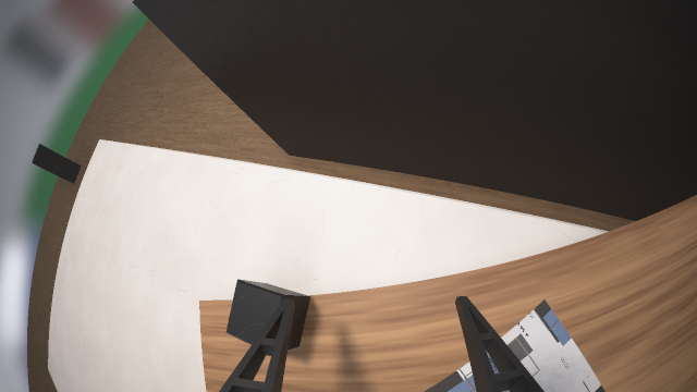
[request] Range to the block @ (260, 308)? Roughly is fine.
[reply] 14 centimetres
[request] need distance the point at (174, 363) to the block @ (260, 308)
Roughly is fine.
[reply] 14 centimetres
[request] Who is nearer to the camera, the point at (433, 120) or the point at (160, 98)?
[reply] The point at (433, 120)
